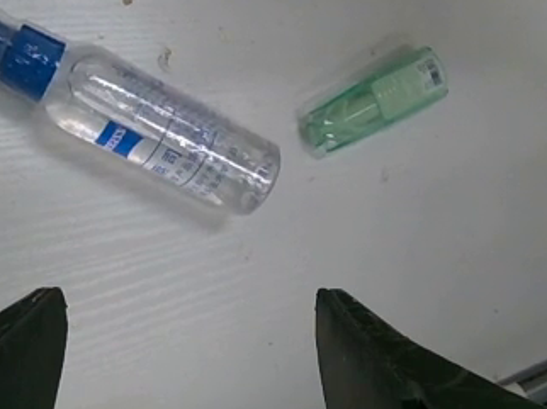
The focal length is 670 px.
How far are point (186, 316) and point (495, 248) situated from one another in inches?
7.07

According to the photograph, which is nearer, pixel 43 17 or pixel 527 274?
pixel 43 17

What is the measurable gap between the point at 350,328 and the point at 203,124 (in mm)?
143

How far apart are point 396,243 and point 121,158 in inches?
5.53

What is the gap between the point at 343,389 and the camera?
11.5cm

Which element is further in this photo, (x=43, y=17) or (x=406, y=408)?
(x=43, y=17)

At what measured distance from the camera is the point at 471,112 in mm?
360

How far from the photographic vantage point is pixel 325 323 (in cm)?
13.3

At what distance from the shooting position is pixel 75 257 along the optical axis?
24.2 cm

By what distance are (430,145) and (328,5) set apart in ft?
0.281

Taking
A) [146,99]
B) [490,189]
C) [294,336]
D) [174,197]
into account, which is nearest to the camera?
[146,99]

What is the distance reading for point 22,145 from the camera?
0.236m

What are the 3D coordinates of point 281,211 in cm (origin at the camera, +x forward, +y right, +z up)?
(29.1, 0.3, -0.3)

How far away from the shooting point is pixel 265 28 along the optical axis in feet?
0.978

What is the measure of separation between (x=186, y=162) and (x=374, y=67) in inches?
5.07

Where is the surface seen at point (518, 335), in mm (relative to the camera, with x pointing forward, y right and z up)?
(360, 129, -69)

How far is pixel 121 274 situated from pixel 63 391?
4.8 centimetres

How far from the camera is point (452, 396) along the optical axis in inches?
3.36

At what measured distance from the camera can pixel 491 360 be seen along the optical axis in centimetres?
34.8

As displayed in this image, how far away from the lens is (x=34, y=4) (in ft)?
0.802

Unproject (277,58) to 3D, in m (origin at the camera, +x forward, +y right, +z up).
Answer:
(0.300, 0.001, 0.065)

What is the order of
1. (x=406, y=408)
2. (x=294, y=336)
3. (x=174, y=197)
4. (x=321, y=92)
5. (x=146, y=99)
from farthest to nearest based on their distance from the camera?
(x=321, y=92) → (x=294, y=336) → (x=174, y=197) → (x=146, y=99) → (x=406, y=408)

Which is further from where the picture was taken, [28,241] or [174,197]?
[174,197]
